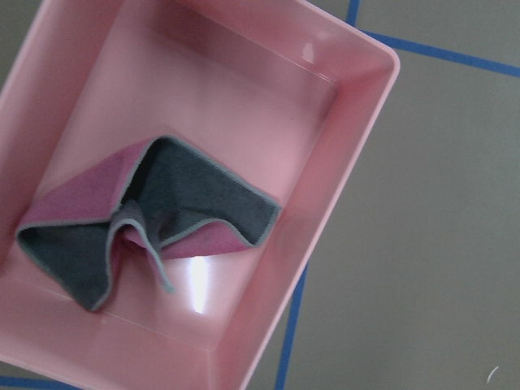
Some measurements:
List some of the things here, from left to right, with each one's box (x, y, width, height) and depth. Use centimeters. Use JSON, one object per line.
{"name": "pink plastic bin", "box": [0, 0, 399, 390], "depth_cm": 37.6}
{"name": "pink and gray cloth", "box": [17, 136, 263, 175], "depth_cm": 37.0}

